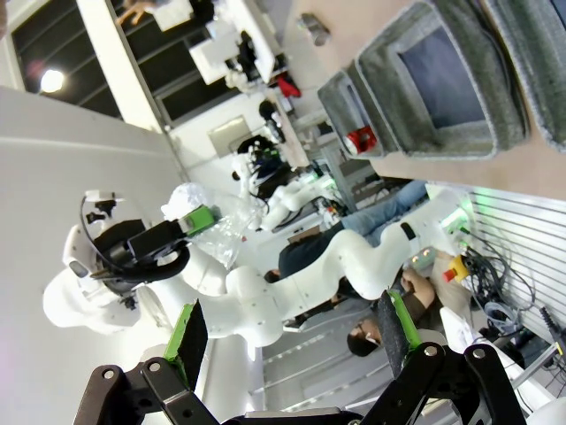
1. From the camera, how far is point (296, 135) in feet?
7.8
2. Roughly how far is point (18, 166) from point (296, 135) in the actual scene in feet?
6.9
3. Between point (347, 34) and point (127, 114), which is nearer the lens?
point (347, 34)
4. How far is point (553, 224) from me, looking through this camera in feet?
1.6
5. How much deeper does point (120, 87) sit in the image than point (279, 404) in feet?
5.4
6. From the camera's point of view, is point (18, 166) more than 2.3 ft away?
Yes
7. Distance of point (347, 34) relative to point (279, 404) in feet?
12.7
